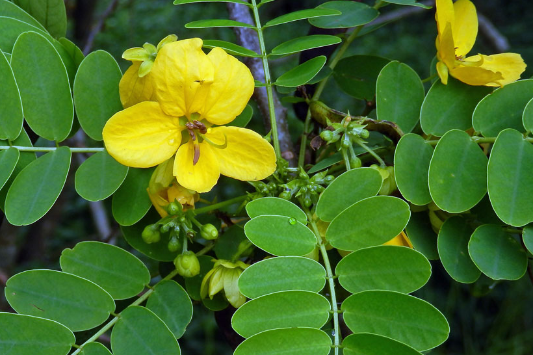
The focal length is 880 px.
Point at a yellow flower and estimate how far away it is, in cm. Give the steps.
Location: (191, 119)
Opposite edges: (121, 84), (275, 157)
Span in pixels = √((275 − 121)² + (157 − 84)²) = 170 px
Real span ≈ 4.1 cm
Depth = focal length × real span / span in pixels = 880 × 4.1 / 170 = 21.2 cm
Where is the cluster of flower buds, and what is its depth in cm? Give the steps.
Location: (179, 231)
Opposite edges: (149, 224), (214, 239)
Span in pixels = √((214 − 149)² + (239 − 224)²) = 67 px
Real span ≈ 1.7 cm
Depth = focal length × real span / span in pixels = 880 × 1.7 / 67 = 22.3 cm
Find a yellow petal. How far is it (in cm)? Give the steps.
Location: (142, 135)
Opposite edges: (103, 138), (181, 132)
Span in pixels = √((181 − 103)² + (138 − 132)²) = 78 px
Real span ≈ 1.9 cm
Depth = focal length × real span / span in pixels = 880 × 1.9 / 78 = 21.4 cm
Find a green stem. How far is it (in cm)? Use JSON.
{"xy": [263, 61], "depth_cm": 22.7}
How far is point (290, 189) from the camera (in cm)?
21.7
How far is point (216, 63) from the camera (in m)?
0.205
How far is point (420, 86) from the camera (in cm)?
23.5
